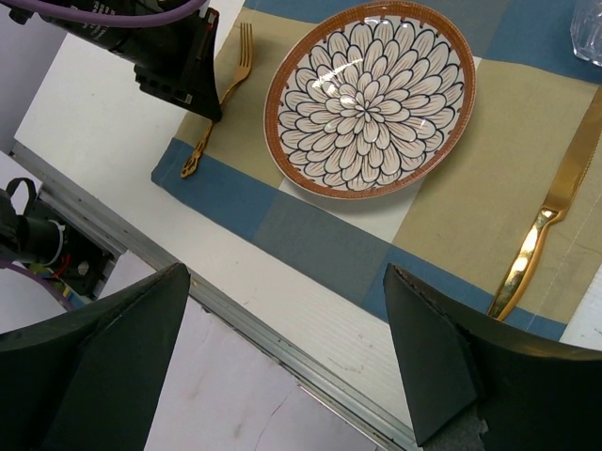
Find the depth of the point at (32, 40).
Approximately 66.0 centimeters

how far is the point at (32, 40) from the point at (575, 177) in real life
Approximately 85.1 centimeters

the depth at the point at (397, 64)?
Approximately 37.1 centimeters

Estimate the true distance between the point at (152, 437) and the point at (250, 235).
Approximately 25.3 centimeters

